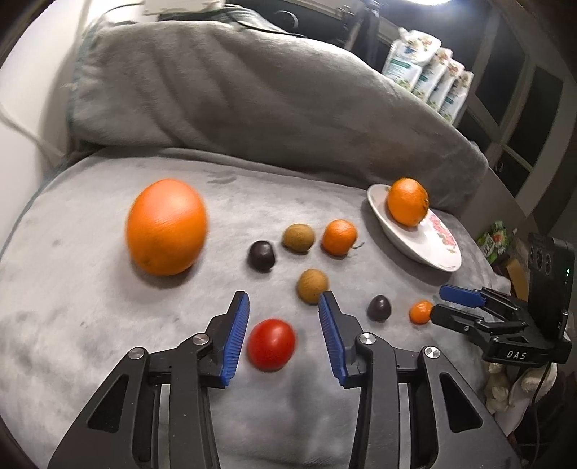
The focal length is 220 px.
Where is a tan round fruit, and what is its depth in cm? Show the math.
Location: (313, 282)
Edge pixels: (302, 299), (321, 271)
Apparent size = √((321 − 302)² + (299 − 271)²) = 34 px
Physical size ≈ 2.7 cm
Distance from the camera = focal length × physical size / apparent size = 220 × 2.7 / 34 = 17.5 cm
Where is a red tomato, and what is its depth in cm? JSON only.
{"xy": [273, 339], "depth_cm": 11.9}
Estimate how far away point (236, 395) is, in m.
0.107
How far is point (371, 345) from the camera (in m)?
0.071
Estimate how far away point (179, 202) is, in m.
0.135
